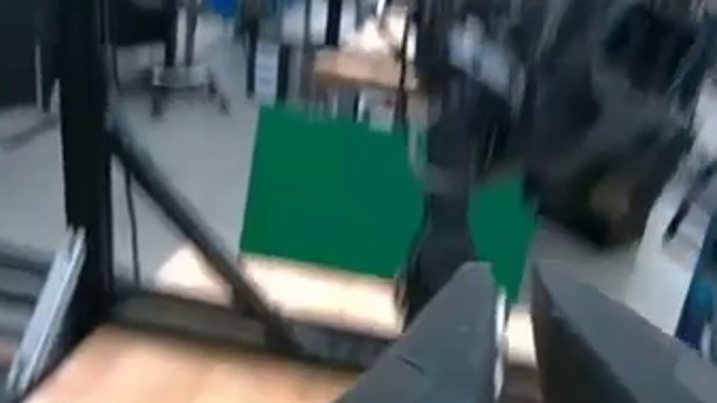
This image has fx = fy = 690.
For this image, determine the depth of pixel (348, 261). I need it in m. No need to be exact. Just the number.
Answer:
1.98
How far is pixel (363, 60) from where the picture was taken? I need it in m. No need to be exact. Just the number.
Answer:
2.20
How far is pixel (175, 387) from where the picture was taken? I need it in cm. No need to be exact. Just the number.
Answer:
71
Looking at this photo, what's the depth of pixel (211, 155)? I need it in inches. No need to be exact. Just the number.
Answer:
123
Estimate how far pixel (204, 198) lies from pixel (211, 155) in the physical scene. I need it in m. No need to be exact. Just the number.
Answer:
0.44
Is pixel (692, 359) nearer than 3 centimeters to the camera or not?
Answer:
No
